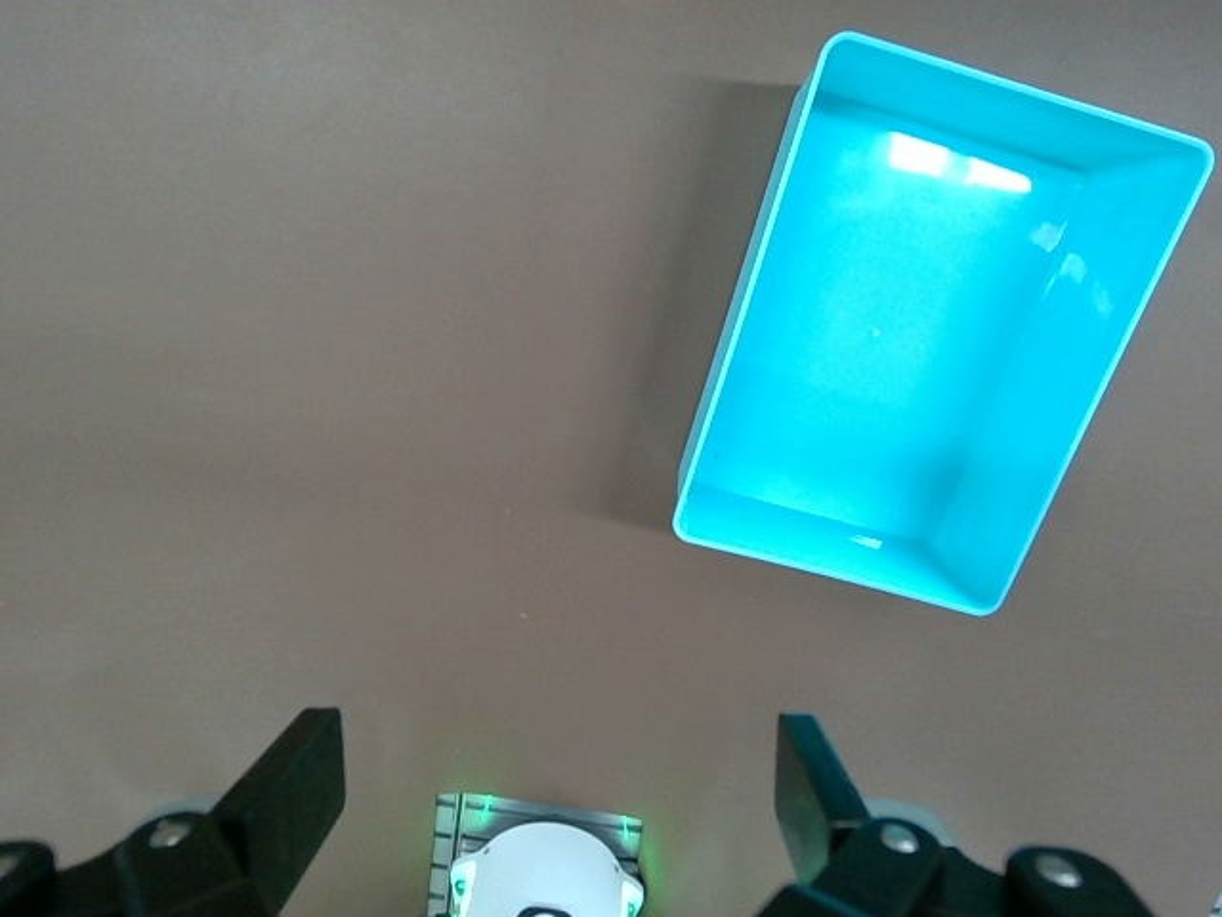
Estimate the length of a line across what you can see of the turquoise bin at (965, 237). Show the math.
Physical size ≈ 31.9 cm
Edges: (862, 584), (1018, 84)
Size in pixels = √((1018 - 862)² + (584 - 84)²) = 524 px
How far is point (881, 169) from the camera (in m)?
0.522
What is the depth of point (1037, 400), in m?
0.511
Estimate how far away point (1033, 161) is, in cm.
51.6
